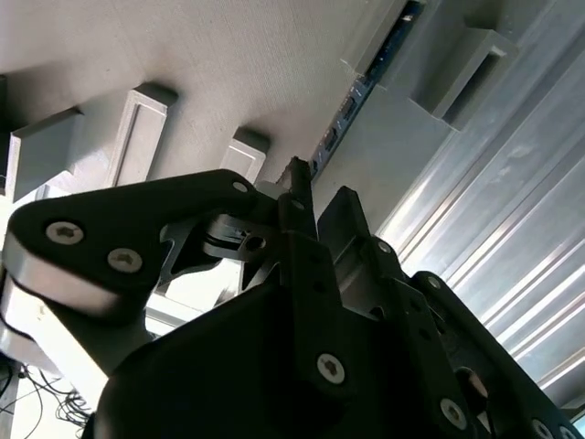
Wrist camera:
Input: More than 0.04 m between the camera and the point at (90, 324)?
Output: yes
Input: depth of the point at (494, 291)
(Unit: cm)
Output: That's 22.2 cm.
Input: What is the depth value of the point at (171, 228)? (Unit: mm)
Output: 90 mm from the camera.
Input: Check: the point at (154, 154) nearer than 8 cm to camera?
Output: no
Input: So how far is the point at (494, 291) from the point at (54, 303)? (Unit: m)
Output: About 0.232 m apart.
